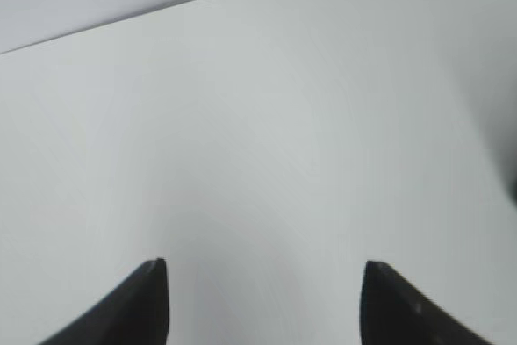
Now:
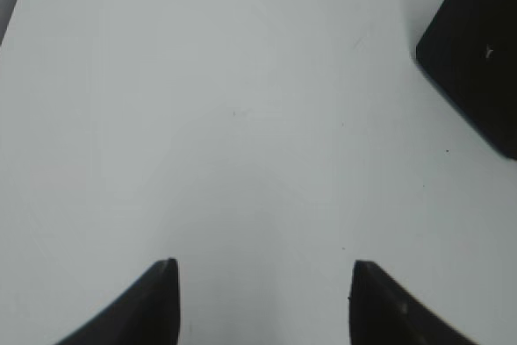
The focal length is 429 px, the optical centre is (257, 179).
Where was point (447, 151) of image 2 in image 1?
out of view
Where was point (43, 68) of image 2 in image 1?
out of view
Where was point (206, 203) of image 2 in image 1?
out of view
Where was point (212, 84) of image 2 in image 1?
[205, 323]
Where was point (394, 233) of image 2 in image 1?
out of view
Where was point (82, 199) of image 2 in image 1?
out of view
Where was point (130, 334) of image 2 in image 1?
on the gripper
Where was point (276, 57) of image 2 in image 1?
[282, 247]
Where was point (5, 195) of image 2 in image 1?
out of view
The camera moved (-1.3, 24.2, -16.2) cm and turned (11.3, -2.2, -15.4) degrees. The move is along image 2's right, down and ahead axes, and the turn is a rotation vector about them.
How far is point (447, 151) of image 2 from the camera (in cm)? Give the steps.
Same point in image 1: out of view, so can't triangulate
Depth by eye ~ 38.4 cm
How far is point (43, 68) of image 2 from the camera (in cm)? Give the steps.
Same point in image 1: out of view, so can't triangulate
Depth by eye ~ 46.5 cm
